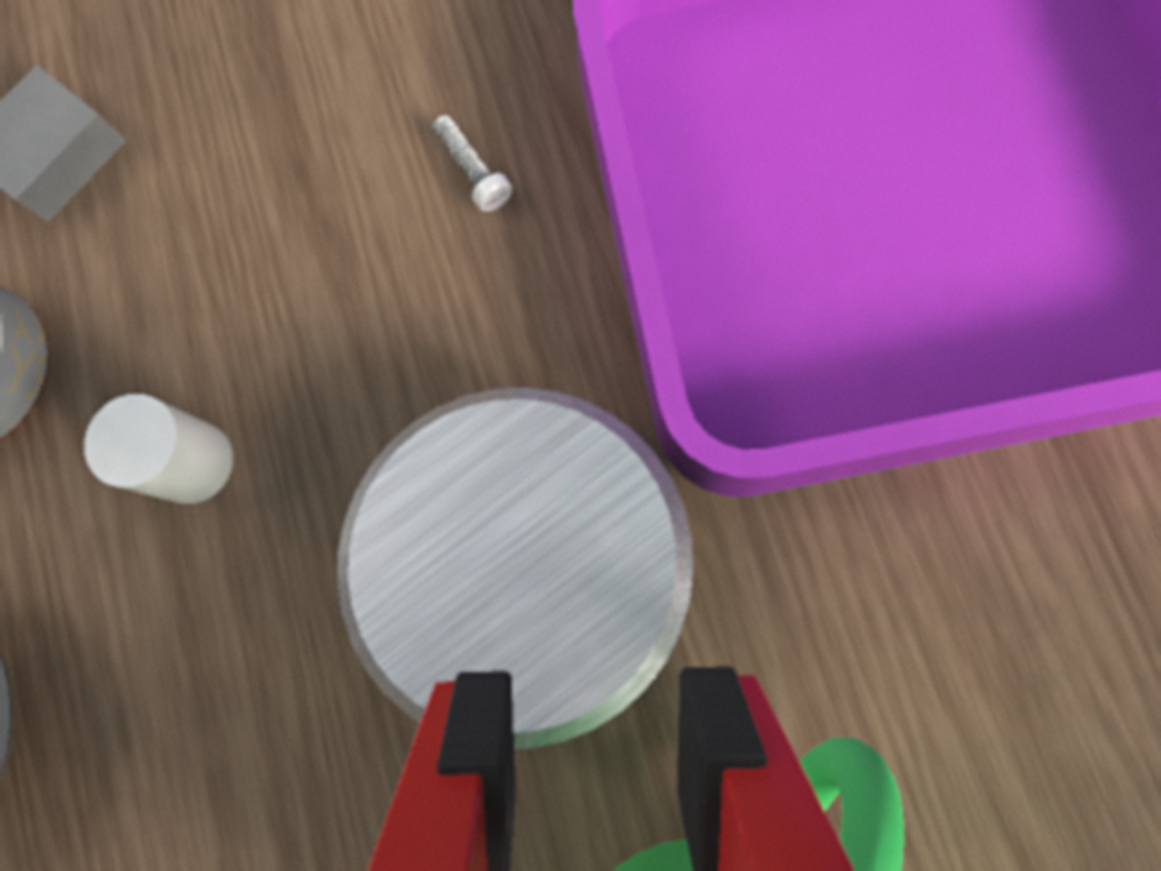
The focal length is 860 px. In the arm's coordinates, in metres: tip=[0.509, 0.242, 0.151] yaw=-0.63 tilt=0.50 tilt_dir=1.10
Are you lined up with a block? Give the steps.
Block: at (51, 144)
Spot straight below the gripper: (616, 682)
Offset right in the image ≈ -0.165 m
Offset up in the image ≈ 0.155 m
Image right, in the arm's axes = (cos(yaw), sin(yaw)) = (cos(-0.63), sin(-0.63)) = (0.808, -0.589)
Image up, in the arm's axes = (-sin(yaw), cos(yaw)) = (0.589, 0.808)
Move = offset right · image right + offset up · image up = -0.165 · (0.808, -0.589) + 0.155 · (0.589, 0.808) = (-0.042, 0.222) m
Goal = tip + move = (0.509, 0.242) + (-0.042, 0.222) = (0.467, 0.464) m
Length of the move = √((-0.042)² + 0.222²) = 0.226 m
Lined up (within 0.02 m)? 0.226 ≥ 0.02, so no
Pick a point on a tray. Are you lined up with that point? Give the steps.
Tray: at (880, 223)
Spot straight below the gripper: (616, 682)
Offset right in the image ≈ 0.077 m
Offset up in the image ≈ 0.123 m
Image right, in the arm's axes = (cos(yaw), sin(yaw)) = (cos(-0.63), sin(-0.63)) = (0.808, -0.589)
Image up, in the arm's axes = (-sin(yaw), cos(yaw)) = (0.589, 0.808)
Move = offset right · image right + offset up · image up = 0.077 · (0.808, -0.589) + 0.123 · (0.589, 0.808) = (0.135, 0.054) m
Goal = tip + move = (0.509, 0.242) + (0.135, 0.054) = (0.644, 0.296) m
Length of the move = √(0.135² + 0.054²) = 0.145 m
Lined up (within 0.02 m)? 0.145 ≥ 0.02, so no
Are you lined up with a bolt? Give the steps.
Bolt: at (472, 166)
Spot straight below the gripper: (616, 682)
Offset right in the image ≈ -0.039 m
Offset up in the image ≈ 0.144 m
Image right, in the arm's axes = (cos(yaw), sin(yaw)) = (cos(-0.63), sin(-0.63)) = (0.808, -0.589)
Image up, in the arm's axes = (-sin(yaw), cos(yaw)) = (0.589, 0.808)
Move = offset right · image right + offset up · image up = -0.039 · (0.808, -0.589) + 0.144 · (0.589, 0.808) = (0.053, 0.139) m
Goal = tip + move = (0.509, 0.242) + (0.053, 0.139) = (0.562, 0.381) m
Length of the move = √(0.053² + 0.139²) = 0.149 m
Lined up (within 0.02 m)? 0.149 ≥ 0.02, so no
